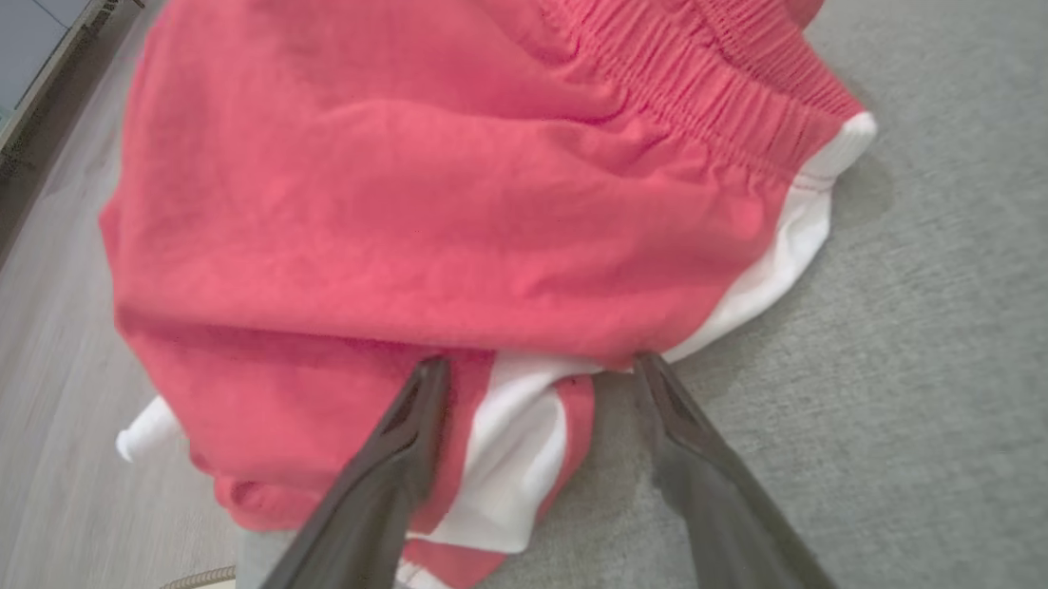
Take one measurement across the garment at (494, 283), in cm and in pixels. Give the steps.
Real span ≈ 15.8 cm
Edge pixels: (113, 283), (793, 283)
Span in the image = 793 - 113 = 680 px
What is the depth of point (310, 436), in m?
0.106
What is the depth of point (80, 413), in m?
0.866
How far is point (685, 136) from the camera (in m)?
0.108
